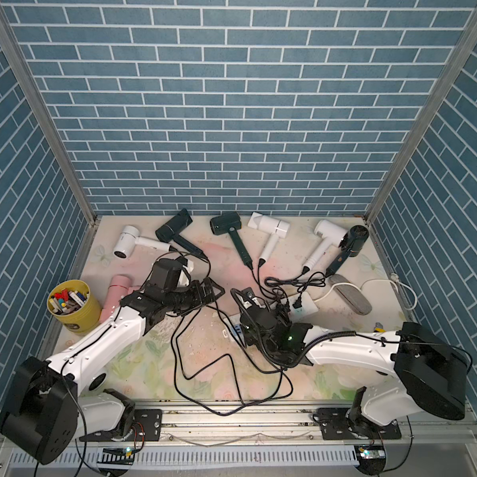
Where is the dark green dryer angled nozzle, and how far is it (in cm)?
(170, 231), 111.4 cm
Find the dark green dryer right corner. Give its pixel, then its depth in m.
(351, 243), 1.068 m
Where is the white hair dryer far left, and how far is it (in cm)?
(127, 239), 109.3 cm
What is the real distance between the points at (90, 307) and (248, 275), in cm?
52.4
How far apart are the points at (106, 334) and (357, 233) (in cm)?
89.1
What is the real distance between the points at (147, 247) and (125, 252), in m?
0.084
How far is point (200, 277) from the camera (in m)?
1.049
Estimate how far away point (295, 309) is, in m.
0.931
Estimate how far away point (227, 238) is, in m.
1.161
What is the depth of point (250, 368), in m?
0.848
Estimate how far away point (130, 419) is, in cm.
67.0
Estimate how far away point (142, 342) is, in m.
0.897
